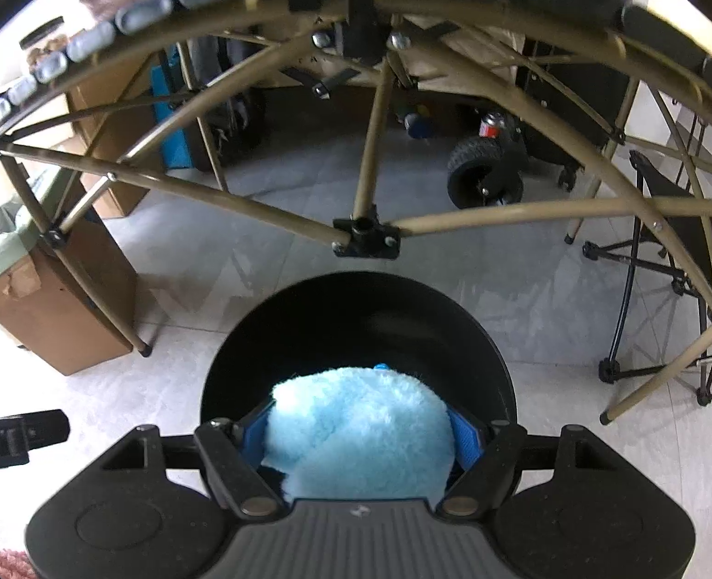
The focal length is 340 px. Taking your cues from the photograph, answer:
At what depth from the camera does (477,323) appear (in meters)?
0.243

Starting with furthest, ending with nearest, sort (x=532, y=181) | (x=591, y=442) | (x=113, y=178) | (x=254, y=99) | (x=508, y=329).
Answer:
1. (x=532, y=181)
2. (x=254, y=99)
3. (x=508, y=329)
4. (x=113, y=178)
5. (x=591, y=442)

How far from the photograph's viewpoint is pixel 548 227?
0.724 m

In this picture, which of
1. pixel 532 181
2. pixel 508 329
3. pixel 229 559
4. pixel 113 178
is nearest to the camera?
pixel 229 559

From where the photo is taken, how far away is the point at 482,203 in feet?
2.333

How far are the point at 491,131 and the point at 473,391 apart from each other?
0.705 m

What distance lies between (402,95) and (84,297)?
1085 mm

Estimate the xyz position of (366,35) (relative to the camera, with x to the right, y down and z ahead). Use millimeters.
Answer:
(4, -121, 129)

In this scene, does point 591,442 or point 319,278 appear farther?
point 319,278

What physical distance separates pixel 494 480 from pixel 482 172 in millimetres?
717

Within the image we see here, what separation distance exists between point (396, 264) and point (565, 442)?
59.0cm

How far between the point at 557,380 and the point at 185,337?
665 mm

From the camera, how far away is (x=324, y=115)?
110.7cm

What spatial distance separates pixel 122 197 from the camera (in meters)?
0.789

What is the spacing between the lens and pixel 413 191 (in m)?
0.799

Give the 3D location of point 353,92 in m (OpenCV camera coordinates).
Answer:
(-0.011, -0.715, 1.092)

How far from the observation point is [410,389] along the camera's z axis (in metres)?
0.123

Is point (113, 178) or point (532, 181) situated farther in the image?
point (532, 181)

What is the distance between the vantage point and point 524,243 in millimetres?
689

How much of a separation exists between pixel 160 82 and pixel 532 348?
107.6cm

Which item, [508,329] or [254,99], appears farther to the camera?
[254,99]

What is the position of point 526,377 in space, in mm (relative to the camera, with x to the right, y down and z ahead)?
(283, 139, 502)

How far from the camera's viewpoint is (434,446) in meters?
0.103
